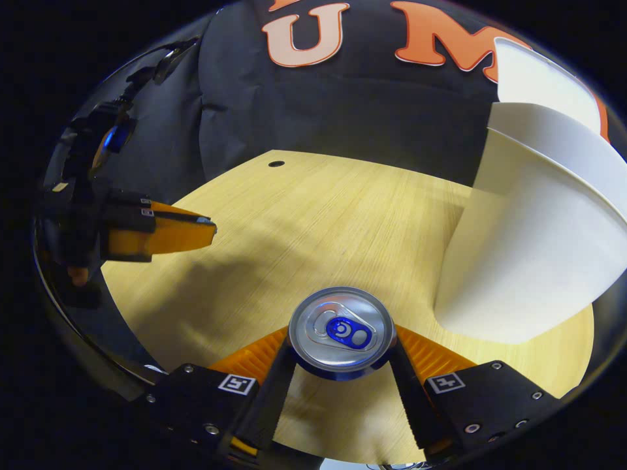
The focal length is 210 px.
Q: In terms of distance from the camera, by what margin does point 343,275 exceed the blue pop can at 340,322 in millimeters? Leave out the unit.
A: 169
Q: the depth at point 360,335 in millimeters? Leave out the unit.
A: 109
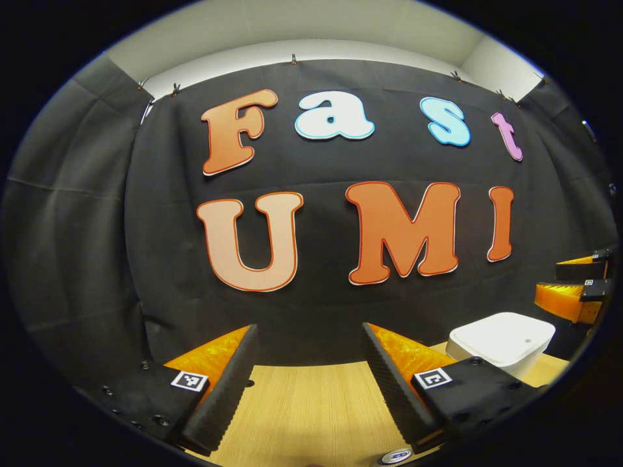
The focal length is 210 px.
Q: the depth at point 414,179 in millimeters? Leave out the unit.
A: 529
